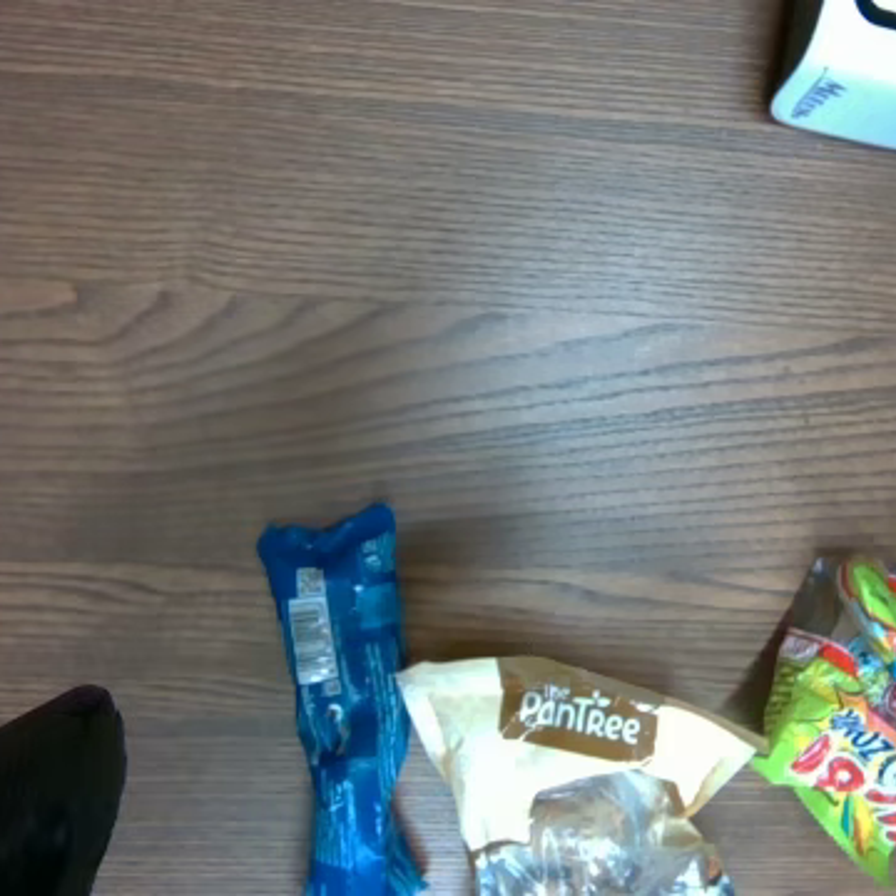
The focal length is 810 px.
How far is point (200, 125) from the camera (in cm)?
35.2
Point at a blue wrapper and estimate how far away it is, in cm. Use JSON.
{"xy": [332, 563], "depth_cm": 34.8}
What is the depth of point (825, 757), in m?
0.36
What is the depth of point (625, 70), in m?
0.37
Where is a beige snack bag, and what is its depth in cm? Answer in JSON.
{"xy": [581, 760], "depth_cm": 34.5}
